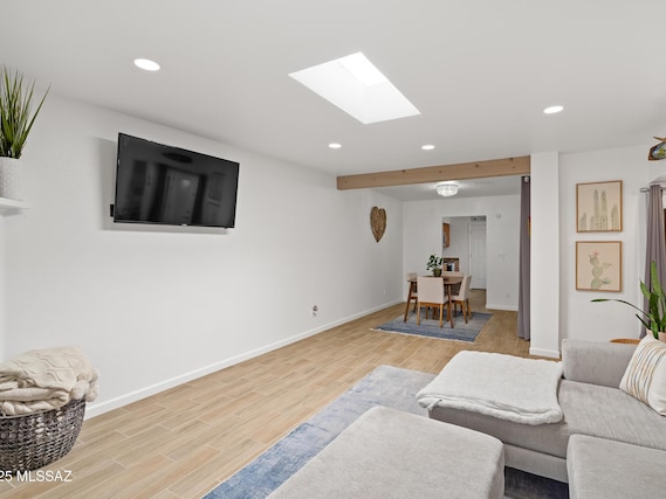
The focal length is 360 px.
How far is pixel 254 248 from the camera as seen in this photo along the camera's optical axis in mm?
4223

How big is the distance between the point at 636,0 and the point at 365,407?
2907 mm

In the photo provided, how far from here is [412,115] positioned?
9.69ft

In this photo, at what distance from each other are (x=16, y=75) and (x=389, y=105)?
2.55m

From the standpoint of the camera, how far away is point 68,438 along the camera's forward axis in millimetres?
2227

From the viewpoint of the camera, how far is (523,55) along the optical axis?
1986 millimetres

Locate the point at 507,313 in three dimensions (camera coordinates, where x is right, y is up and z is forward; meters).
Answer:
(3.40, -1.25, 6.87)

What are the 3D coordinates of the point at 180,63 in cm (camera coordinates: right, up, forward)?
(-90, 111, 217)

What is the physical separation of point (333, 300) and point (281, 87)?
12.5 feet

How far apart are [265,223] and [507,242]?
548 cm

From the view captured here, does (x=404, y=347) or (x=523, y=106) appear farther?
(x=404, y=347)

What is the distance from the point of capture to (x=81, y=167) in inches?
107

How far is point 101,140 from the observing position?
284 centimetres

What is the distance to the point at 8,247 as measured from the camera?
2.36 metres

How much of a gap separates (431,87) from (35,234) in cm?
286

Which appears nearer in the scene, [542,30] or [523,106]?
[542,30]

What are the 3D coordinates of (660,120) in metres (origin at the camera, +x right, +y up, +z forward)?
(2.80, 1.10, 2.97)

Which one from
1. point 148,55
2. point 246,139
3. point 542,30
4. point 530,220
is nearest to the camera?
point 542,30

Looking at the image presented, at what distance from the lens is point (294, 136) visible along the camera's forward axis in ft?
11.7

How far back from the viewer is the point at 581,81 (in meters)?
2.28

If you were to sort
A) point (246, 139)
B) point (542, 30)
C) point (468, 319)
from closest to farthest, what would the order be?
point (542, 30) < point (246, 139) < point (468, 319)

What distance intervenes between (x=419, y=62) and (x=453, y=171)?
8.95ft
